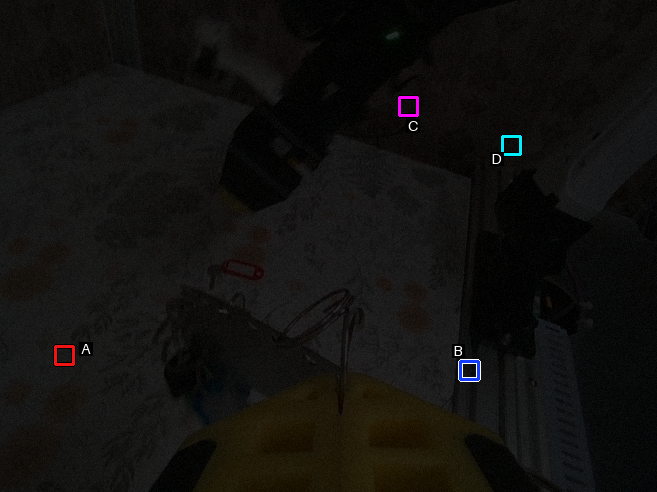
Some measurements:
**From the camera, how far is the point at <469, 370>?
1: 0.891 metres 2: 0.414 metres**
2

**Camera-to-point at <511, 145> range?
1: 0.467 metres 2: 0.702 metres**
2

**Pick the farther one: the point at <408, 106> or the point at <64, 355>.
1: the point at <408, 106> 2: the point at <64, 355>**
1

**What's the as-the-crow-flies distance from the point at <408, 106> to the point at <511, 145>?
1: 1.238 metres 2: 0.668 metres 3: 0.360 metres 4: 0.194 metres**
4

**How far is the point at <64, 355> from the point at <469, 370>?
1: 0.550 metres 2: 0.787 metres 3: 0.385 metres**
3

